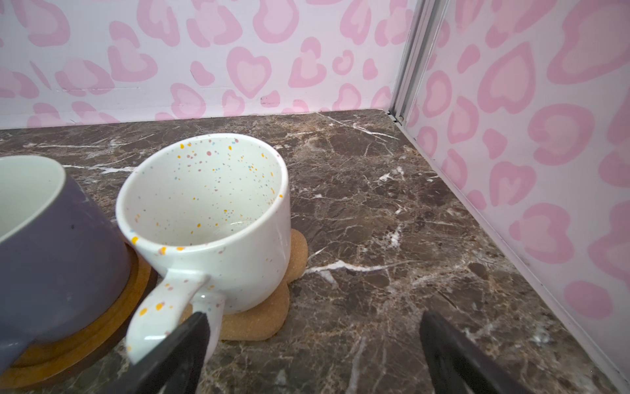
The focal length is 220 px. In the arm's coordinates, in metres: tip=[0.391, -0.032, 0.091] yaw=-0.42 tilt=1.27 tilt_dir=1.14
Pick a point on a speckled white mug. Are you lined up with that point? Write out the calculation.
Speckled white mug: pixel (211, 211)
Going straight down, the gripper lands at: (308, 368)
Gap right in the image: about -0.081 m
Gap up in the image: about 0.092 m
Image right, in the arm's axes = (cos(yaw), sin(yaw)) = (cos(-0.42), sin(-0.42)) = (0.913, -0.408)
Image up, in the arm's axes = (-sin(yaw), cos(yaw)) = (0.408, 0.913)
Move = gap right * image right + gap up * image up = -0.081 * (0.913, -0.408) + 0.092 * (0.408, 0.913) = (-0.036, 0.117) m
Goal = tip + move = (0.391, -0.032) + (-0.036, 0.117) = (0.355, 0.085) m
Length of the move = sqrt((-0.036)^2 + 0.117^2) = 0.122 m
Lined up (within 0.02 m)? 0.122 >= 0.02, so no
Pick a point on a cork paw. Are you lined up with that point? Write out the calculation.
Cork paw: pixel (259, 317)
Going straight down, the gripper lands at: (308, 368)
Gap right in the image: about -0.036 m
Gap up in the image: about 0.028 m
Image right, in the arm's axes = (cos(yaw), sin(yaw)) = (cos(-0.42), sin(-0.42)) = (0.913, -0.408)
Image up, in the arm's axes = (-sin(yaw), cos(yaw)) = (0.408, 0.913)
Move = gap right * image right + gap up * image up = -0.036 * (0.913, -0.408) + 0.028 * (0.408, 0.913) = (-0.021, 0.040) m
Goal = tip + move = (0.391, -0.032) + (-0.021, 0.040) = (0.370, 0.008) m
Length of the move = sqrt((-0.021)^2 + 0.040^2) = 0.045 m
Lined up (within 0.02 m)? 0.045 >= 0.02, so no
